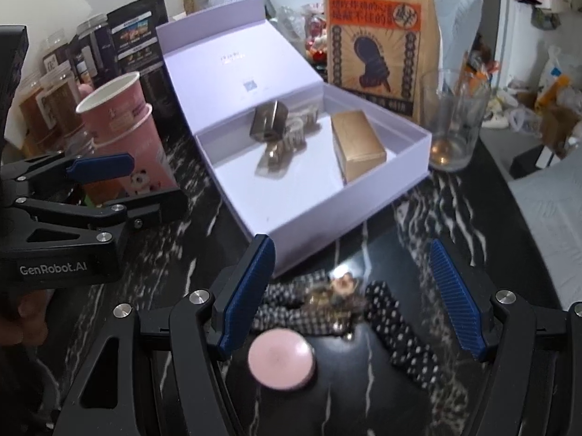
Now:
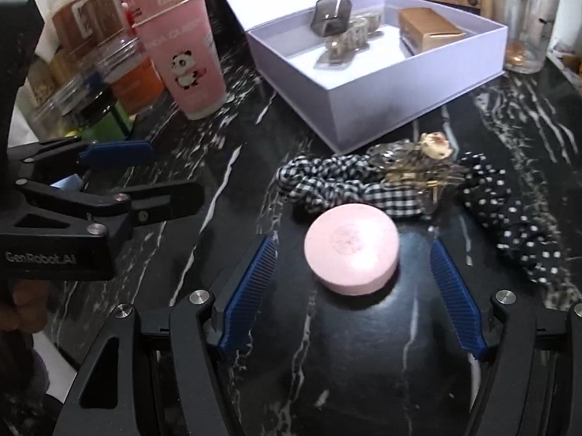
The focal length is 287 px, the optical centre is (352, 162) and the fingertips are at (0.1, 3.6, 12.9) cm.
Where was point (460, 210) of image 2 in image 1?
[366, 326]
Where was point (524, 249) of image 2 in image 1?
[409, 364]
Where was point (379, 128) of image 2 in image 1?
[304, 253]
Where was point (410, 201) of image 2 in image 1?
[323, 325]
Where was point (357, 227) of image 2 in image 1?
[283, 349]
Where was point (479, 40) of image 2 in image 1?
[399, 160]
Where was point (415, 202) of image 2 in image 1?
[327, 325]
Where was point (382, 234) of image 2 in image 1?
[300, 355]
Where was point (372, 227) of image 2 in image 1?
[293, 349]
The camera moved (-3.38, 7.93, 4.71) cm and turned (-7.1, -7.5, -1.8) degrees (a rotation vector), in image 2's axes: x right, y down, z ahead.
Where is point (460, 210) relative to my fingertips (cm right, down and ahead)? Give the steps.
Match in image 1: (366, 326)
Lens distortion: too large to triangulate
Estimated depth: about 17.4 cm
Right of the camera: about 6.9 cm
Down from the camera: about 3.1 cm
Offset = (right, down, depth) - fingertips = (6.9, 3.1, 17.4) - (0.1, 3.6, 12.9) = (6.8, -0.5, 4.5) cm
Between the fingers? no
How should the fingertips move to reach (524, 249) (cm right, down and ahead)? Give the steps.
Match in image 1: (409, 364)
Lens distortion: too large to triangulate
Estimated depth: about 12.9 cm
Right of the camera: about 9.2 cm
Down from the camera: about 4.7 cm
Offset = (right, down, depth) - fingertips = (9.2, 4.7, 12.9) - (0.1, 3.6, 12.9) = (9.1, 1.1, 0.0) cm
Between the fingers? no
